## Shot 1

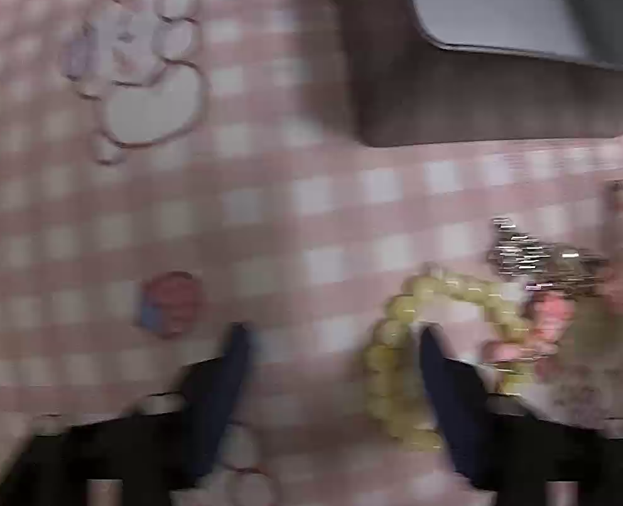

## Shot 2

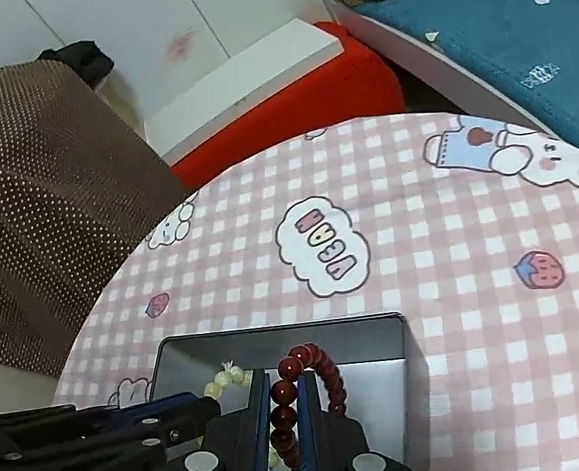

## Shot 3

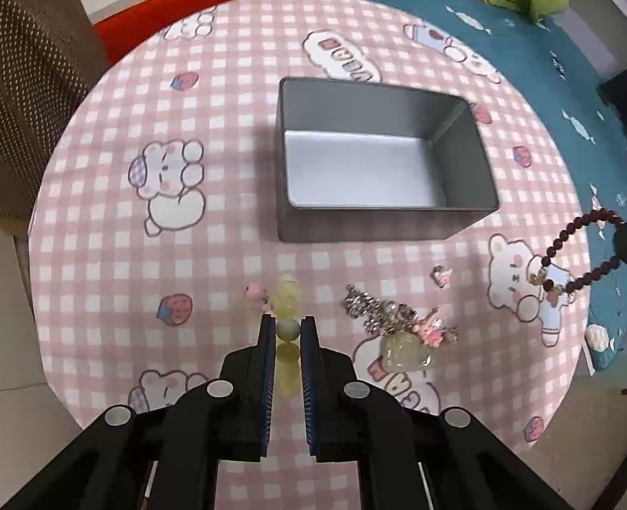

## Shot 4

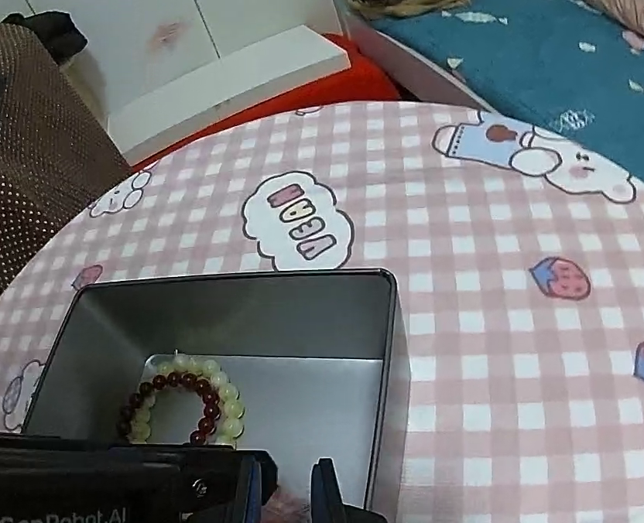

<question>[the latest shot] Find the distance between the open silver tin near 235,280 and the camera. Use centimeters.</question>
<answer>18.0</answer>
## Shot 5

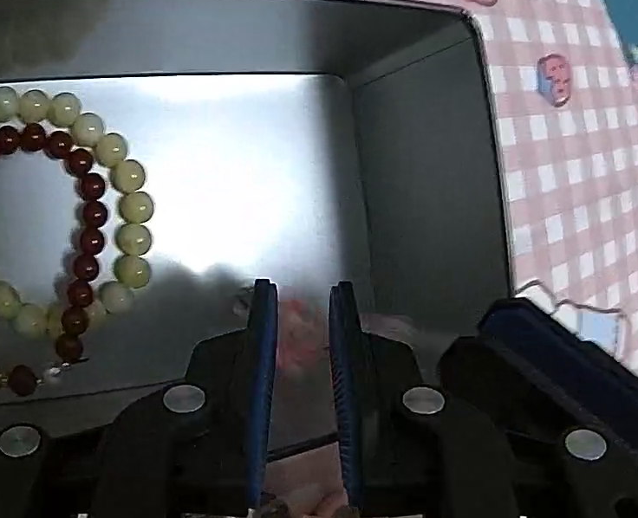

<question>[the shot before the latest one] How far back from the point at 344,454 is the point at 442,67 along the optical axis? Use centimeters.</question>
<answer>75.7</answer>
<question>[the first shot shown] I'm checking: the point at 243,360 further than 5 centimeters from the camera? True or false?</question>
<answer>True.</answer>
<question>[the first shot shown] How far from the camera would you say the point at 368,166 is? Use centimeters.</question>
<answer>13.2</answer>
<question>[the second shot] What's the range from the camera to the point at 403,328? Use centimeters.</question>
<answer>17.7</answer>
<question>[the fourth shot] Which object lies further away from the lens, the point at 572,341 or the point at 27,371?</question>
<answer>point at 27,371</answer>
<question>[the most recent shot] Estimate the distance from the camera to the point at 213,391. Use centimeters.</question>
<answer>8.7</answer>
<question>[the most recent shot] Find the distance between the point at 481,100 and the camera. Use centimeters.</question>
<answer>12.5</answer>
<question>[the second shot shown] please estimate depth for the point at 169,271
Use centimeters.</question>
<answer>36.7</answer>
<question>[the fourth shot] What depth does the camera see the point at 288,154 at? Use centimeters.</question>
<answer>33.6</answer>
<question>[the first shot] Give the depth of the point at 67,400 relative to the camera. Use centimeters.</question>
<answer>12.2</answer>
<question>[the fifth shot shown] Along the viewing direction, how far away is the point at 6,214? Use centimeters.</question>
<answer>13.0</answer>
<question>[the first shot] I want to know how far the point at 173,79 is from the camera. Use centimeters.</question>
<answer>12.9</answer>
